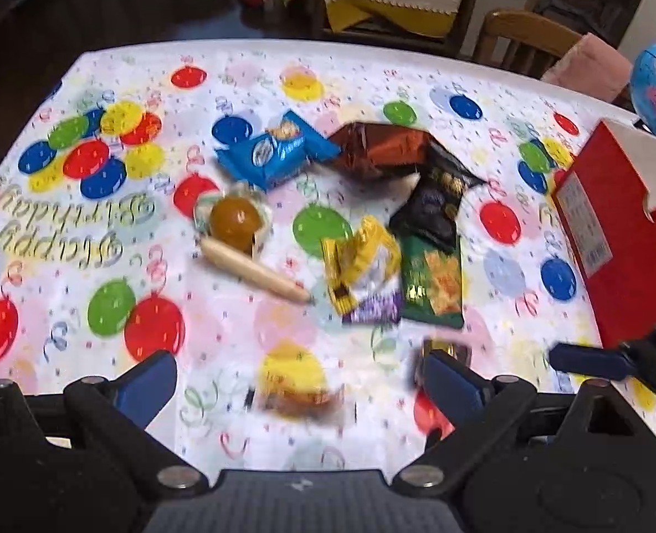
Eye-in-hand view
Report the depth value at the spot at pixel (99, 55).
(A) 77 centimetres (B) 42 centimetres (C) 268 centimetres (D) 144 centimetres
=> B
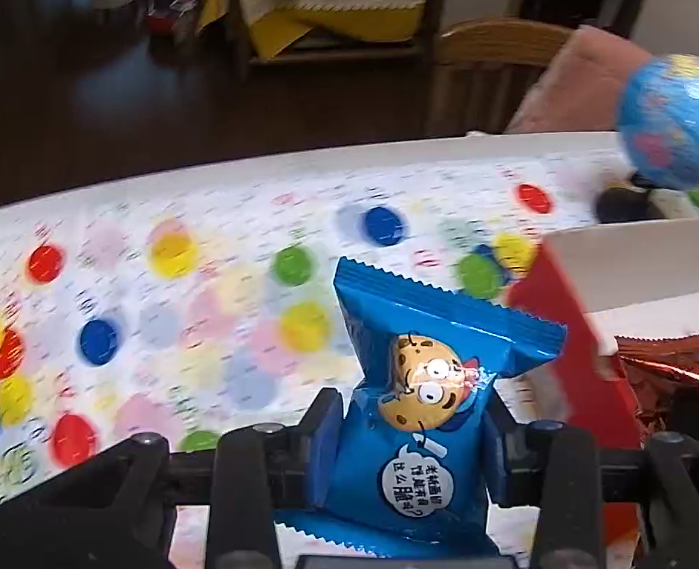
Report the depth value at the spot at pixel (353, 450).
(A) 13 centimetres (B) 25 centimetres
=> A
